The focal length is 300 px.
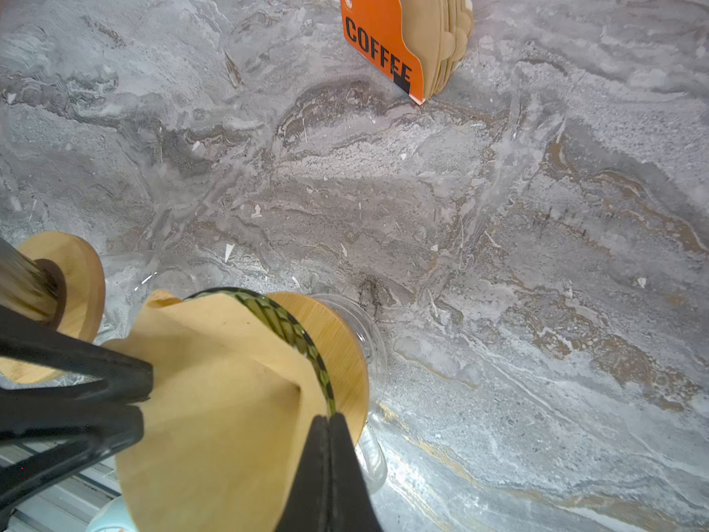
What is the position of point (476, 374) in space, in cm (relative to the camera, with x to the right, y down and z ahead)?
(9.4, 8.0, 24.5)

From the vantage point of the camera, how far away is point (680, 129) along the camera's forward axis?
0.245 meters

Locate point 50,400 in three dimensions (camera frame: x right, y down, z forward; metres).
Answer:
(-0.094, 0.039, 0.084)

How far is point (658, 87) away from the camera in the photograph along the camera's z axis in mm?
252

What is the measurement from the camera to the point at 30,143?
39.2 centimetres

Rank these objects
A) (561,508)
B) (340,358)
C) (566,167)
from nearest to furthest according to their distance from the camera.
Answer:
(340,358) < (561,508) < (566,167)

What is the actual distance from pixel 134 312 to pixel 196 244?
0.103 m

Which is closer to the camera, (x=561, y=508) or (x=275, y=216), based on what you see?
(x=561, y=508)

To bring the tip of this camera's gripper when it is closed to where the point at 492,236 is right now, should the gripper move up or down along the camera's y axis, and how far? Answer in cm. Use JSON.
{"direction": "up", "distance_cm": 7.2}

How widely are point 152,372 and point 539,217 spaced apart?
0.923 feet

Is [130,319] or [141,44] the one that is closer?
[130,319]

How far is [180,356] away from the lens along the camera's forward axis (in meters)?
0.124

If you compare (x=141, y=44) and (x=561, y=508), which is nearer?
(x=561, y=508)

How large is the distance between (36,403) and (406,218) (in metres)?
0.251

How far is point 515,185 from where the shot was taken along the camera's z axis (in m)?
0.261

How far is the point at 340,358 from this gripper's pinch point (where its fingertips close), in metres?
0.063

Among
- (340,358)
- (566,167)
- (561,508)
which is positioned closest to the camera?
(340,358)

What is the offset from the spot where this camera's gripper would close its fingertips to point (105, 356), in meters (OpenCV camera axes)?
(-0.086, -0.016, 0.011)

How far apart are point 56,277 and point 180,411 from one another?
0.153m

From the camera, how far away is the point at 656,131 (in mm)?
248

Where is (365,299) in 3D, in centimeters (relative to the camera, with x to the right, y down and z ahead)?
(0.8, 2.8, 26.9)

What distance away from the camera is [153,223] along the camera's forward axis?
32.7cm

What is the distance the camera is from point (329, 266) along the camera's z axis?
280 millimetres

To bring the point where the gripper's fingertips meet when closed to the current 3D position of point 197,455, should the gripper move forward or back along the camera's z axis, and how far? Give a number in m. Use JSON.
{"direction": "forward", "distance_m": 0.028}

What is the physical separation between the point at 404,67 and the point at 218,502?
1.012 feet

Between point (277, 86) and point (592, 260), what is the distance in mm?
331

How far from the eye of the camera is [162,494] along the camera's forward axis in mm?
113
